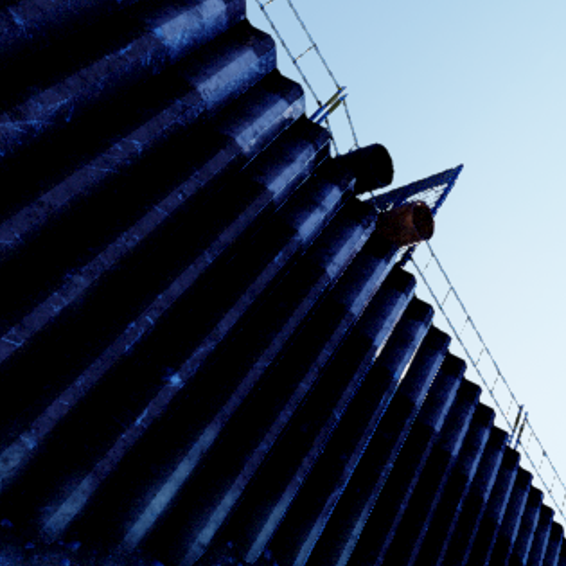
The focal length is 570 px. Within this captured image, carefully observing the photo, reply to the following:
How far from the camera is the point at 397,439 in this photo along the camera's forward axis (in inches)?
247

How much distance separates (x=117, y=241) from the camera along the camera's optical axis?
4.60m

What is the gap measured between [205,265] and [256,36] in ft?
8.15

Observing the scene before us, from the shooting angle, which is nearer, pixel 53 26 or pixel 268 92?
pixel 53 26

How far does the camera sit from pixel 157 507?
430cm

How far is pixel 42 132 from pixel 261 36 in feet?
8.38

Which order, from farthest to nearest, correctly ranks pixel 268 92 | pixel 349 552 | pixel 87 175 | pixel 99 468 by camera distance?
pixel 268 92 → pixel 349 552 → pixel 87 175 → pixel 99 468

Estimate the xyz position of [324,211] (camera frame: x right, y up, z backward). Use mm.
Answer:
(479, 710, -6185)

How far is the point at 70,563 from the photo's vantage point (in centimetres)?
373

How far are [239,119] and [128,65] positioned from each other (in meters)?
1.10

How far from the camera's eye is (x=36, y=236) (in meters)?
4.30

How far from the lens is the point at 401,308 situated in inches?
267

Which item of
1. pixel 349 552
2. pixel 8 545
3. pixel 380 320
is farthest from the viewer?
pixel 380 320

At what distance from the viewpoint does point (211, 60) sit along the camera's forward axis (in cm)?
571

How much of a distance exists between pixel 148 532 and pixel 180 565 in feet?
1.20

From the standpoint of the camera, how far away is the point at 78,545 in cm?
391

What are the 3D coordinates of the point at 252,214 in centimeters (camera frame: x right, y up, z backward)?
(-23, 58, -552)

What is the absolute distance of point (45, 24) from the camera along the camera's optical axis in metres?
4.69

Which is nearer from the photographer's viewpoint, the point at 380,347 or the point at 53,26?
the point at 53,26

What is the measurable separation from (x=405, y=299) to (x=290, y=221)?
1.84 meters

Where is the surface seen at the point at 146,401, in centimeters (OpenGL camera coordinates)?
(-99, -92, -446)

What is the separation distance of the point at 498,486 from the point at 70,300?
6.37 metres

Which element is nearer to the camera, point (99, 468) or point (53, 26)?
point (99, 468)
